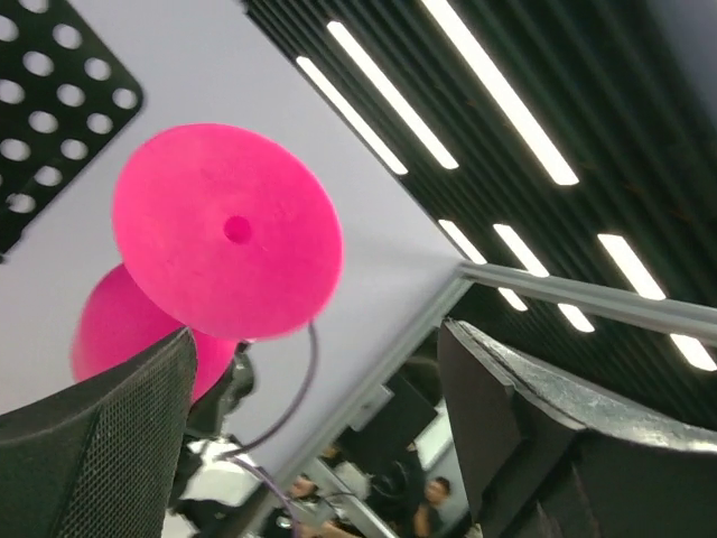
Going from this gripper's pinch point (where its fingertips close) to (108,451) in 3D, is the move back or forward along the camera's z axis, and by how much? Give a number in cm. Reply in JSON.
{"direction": "back", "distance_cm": 6.7}

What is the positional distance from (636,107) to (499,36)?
24.95 inches

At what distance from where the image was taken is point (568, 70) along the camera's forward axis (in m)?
1.953

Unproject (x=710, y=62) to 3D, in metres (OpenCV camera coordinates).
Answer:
(1.096, -0.646, 1.583)

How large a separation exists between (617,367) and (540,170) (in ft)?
6.152

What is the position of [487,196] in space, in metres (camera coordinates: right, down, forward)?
(0.805, -0.455, 3.112)

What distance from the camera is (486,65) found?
7.421ft

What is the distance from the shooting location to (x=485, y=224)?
3377 millimetres

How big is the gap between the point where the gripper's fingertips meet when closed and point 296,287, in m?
0.017

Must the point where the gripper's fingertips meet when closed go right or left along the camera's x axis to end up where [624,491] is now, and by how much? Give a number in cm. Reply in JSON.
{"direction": "right", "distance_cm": 4.4}

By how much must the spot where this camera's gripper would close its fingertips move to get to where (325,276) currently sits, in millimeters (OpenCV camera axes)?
(0, -17, 8)

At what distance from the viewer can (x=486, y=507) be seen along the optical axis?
0.358ft

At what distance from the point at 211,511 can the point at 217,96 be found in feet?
2.065

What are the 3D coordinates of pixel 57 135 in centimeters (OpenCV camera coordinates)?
(-34.5, -15.4, 52.6)

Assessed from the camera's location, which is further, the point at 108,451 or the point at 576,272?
the point at 576,272

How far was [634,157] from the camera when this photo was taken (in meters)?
2.083

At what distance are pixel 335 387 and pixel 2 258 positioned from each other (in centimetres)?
60.2

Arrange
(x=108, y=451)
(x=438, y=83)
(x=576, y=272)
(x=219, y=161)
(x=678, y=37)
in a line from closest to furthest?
(x=108, y=451)
(x=219, y=161)
(x=678, y=37)
(x=438, y=83)
(x=576, y=272)

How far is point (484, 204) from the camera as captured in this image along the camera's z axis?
3.197 m

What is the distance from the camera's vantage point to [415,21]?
2434 mm

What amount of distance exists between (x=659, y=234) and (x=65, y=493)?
2637 millimetres

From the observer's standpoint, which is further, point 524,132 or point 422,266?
point 524,132

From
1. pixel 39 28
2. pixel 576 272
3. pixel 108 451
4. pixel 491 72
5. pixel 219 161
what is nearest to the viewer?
pixel 108 451

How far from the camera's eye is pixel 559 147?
234.8cm

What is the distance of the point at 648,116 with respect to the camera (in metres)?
1.887

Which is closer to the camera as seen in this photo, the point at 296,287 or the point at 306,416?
the point at 296,287

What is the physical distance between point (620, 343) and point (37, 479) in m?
3.847
